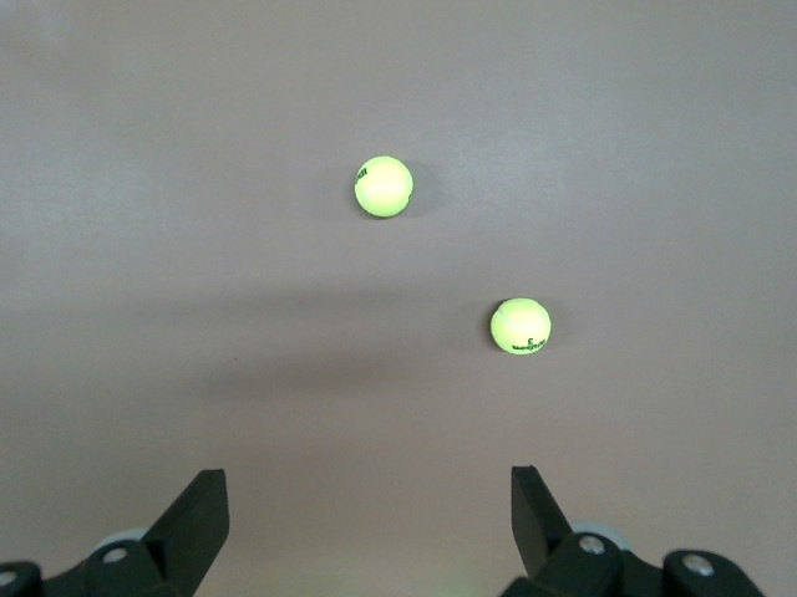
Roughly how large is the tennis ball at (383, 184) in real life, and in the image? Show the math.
Actual span ≈ 6.6 cm
Edge pixels: (374, 215), (392, 158)
Span in the image = √((392 - 374)² + (215 - 158)²) = 60 px
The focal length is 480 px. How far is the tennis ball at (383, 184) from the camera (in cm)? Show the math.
Distance = focal length × actual span / span in the image = 480 × 6.6 / 60 = 52.8 cm
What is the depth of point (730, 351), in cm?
60.5
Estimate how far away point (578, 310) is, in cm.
60.5
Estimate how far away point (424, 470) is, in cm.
64.7
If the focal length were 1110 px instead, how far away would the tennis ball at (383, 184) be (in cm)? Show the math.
Distance = focal length × actual span / span in the image = 1110 × 6.6 / 60 = 122.1 cm
